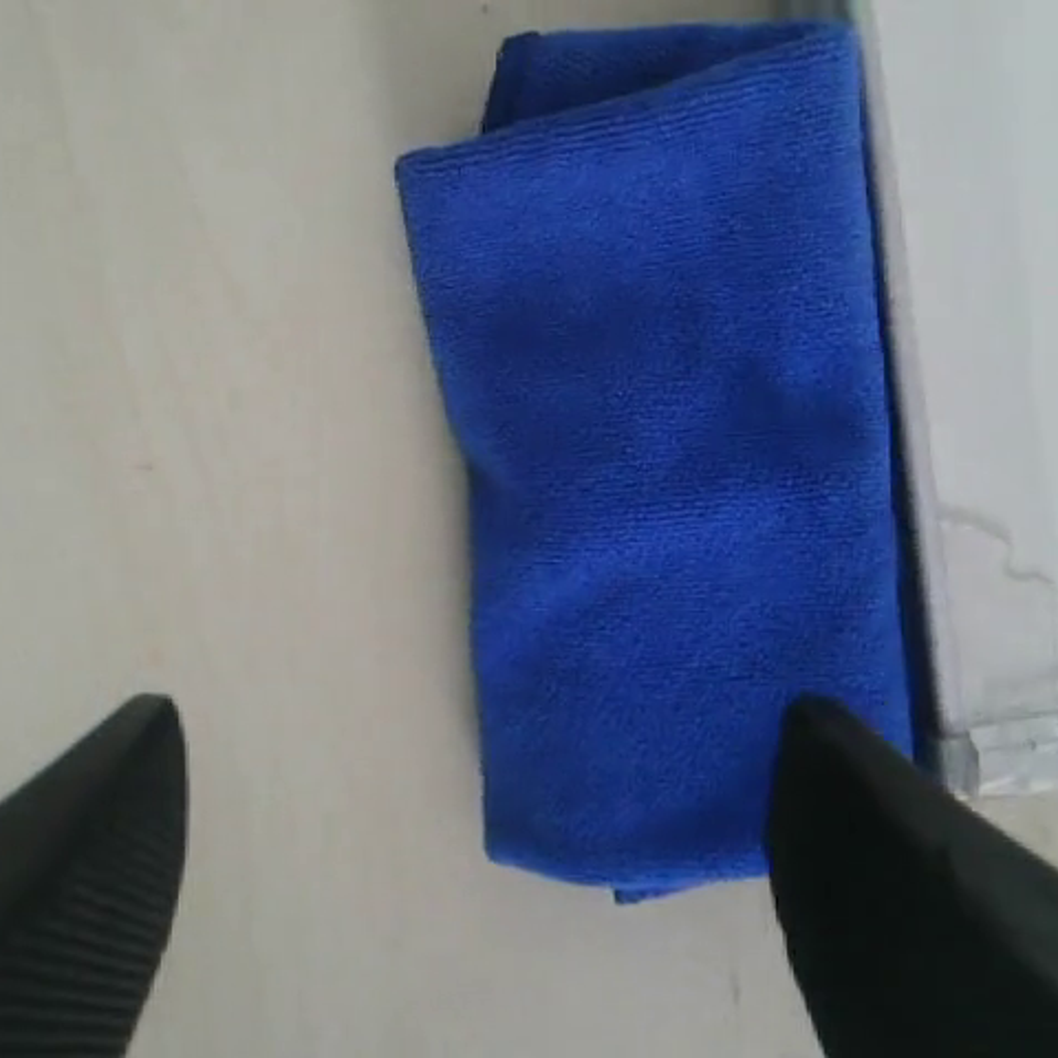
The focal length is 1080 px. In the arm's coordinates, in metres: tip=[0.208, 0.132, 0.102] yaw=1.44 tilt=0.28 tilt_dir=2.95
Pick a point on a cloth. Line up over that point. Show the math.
Cloth: at (675, 441)
Going straight down, the gripper lands at: (472, 612)
Gap right in the image ≈ 0.036 m
Gap up in the image ≈ 0.034 m
Image right, in the arm's axes = (cos(yaw), sin(yaw)) = (cos(1.44), sin(1.44)) = (0.130, 0.991)
Image up, in the arm's axes = (-sin(yaw), cos(yaw)) = (-0.991, 0.130)
Move = gap right × image right + gap up × image up = 0.036 × (0.130, 0.991) + 0.034 × (-0.991, 0.130) = (-0.029, 0.040) m
Goal = tip + move = (0.208, 0.132) + (-0.029, 0.040) = (0.179, 0.172) m
Length of the move = √((-0.029)² + 0.040²) = 0.049 m
Already lined up (within 0.02 m)? 0.049 ≥ 0.02, so no
